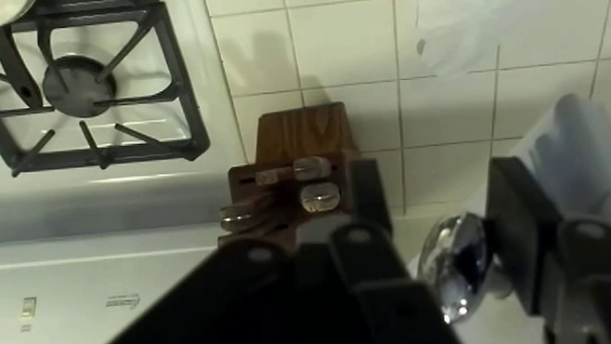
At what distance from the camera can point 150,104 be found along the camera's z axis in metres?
0.812

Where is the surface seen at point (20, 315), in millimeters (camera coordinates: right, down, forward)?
(-319, 160, 782)

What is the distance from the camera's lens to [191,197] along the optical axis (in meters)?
0.923

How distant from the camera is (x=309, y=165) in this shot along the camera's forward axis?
1.805 feet

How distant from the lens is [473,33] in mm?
712

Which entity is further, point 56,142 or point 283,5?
point 56,142

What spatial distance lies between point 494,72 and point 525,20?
0.244ft

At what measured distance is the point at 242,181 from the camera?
2.046 feet

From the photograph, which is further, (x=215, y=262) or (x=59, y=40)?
(x=59, y=40)

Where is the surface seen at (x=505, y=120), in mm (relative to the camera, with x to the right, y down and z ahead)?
(245, -64, 829)

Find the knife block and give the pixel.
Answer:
(308,156)

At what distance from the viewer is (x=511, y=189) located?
14.9 cm

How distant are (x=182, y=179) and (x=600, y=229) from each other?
0.809 metres

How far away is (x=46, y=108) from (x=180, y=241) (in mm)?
220

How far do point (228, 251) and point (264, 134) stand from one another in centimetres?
66.6

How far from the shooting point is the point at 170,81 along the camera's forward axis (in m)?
0.786

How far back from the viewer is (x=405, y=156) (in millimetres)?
875

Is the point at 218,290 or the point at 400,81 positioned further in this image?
the point at 400,81
